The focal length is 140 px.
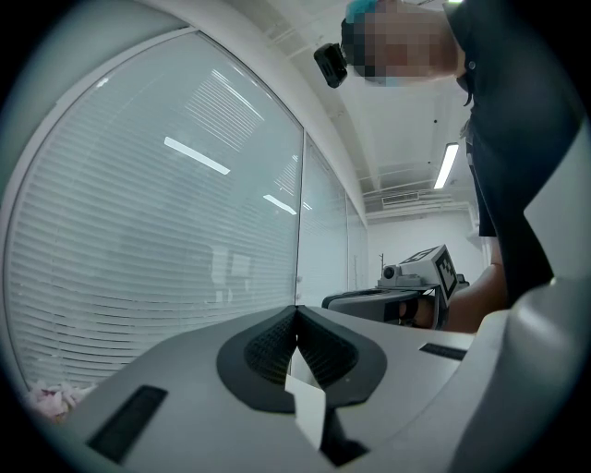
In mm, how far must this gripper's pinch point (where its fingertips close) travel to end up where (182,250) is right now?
408

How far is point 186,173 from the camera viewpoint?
1.152ft

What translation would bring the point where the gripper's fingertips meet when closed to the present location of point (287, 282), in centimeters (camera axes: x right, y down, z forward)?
(-4.7, 16.5, 56.1)

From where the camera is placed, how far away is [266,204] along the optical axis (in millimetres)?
611

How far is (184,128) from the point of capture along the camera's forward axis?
0.33m

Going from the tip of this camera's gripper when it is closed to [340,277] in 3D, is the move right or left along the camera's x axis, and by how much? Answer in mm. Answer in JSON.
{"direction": "right", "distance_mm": 392}

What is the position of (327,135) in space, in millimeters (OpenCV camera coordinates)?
(334, -1084, 1253)

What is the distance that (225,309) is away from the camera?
42.4cm

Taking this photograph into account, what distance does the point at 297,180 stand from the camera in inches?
31.56

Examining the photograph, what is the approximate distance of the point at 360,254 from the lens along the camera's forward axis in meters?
1.85

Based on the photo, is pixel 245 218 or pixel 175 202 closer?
pixel 175 202

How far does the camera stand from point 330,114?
1.44 meters

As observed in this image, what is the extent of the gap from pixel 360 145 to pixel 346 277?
191.8 cm

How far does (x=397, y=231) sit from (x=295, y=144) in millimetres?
2641

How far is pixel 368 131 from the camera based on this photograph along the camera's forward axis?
1531 mm

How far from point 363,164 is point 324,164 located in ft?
4.74

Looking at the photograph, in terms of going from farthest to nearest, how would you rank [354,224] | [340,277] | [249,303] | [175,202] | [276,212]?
[354,224] > [340,277] > [276,212] > [249,303] > [175,202]

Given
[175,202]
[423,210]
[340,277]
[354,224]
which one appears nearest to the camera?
[175,202]

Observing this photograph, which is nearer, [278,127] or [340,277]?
[278,127]

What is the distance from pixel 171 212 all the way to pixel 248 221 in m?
0.28

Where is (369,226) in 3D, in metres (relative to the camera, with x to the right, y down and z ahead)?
(1.547, -0.240, 2.699)

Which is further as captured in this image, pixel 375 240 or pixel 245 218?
pixel 375 240

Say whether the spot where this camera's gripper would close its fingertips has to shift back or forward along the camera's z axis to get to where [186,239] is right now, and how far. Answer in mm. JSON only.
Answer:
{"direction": "forward", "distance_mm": 242}

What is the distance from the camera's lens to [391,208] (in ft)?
8.11

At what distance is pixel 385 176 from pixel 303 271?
2.50m

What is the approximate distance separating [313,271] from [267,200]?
505 mm

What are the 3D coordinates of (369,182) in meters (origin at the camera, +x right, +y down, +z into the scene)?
(1.426, -1.074, 2.389)
